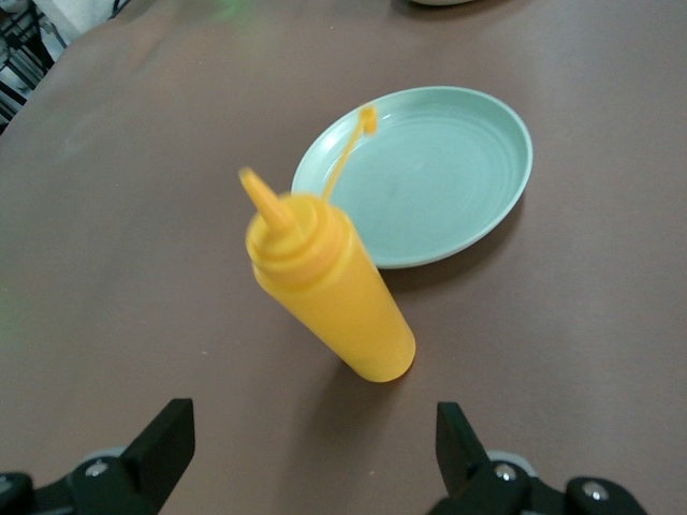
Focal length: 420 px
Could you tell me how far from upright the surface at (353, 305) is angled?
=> About 1°.
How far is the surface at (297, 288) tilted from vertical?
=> About 10°.
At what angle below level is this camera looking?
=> About 51°.
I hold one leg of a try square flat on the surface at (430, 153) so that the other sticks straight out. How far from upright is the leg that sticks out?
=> About 2°.
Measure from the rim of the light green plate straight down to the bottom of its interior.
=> About 0.9 inches.
